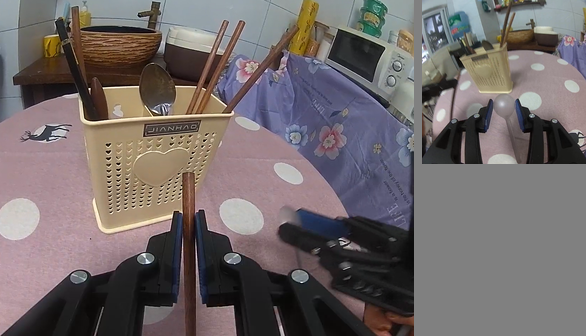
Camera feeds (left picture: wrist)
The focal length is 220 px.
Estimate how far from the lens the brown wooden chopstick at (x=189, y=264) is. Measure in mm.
Roughly 112 millimeters.
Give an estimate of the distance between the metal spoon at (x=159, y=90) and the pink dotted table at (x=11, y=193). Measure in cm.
About 25.7 centimeters.
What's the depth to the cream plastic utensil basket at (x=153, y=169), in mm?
199 millimeters.
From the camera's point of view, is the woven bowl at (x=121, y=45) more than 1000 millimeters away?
no
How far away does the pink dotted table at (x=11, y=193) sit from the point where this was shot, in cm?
21.5 centimeters, roughly.
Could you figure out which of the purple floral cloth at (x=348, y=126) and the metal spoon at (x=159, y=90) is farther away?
Farther: the purple floral cloth
